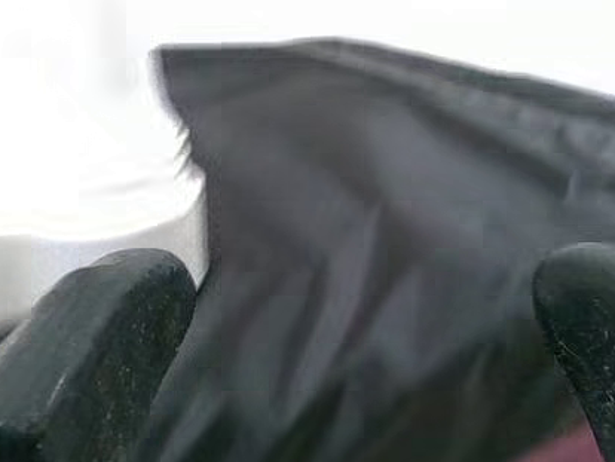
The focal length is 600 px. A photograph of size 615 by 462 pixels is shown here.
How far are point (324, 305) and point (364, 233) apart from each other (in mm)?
54

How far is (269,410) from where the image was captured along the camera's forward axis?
6.81 inches

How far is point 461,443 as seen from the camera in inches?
7.73

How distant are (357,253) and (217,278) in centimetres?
5.9

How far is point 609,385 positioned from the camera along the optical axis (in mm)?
79

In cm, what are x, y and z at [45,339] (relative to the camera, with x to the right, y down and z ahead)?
(-2.9, 1.2, 6.8)

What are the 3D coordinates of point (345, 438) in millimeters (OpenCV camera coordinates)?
(11, 60, 176)

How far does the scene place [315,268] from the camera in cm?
24.4

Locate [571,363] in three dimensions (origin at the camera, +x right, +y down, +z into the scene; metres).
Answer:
(0.039, 0.020, 0.090)

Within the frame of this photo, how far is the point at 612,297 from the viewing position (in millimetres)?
80

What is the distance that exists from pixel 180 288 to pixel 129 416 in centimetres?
2.5

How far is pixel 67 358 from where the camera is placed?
65mm

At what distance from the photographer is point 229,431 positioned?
0.544 ft

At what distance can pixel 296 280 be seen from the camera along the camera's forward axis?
237 millimetres

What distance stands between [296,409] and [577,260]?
10.6 centimetres

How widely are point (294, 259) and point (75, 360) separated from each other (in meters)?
0.186

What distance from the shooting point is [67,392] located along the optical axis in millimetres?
63
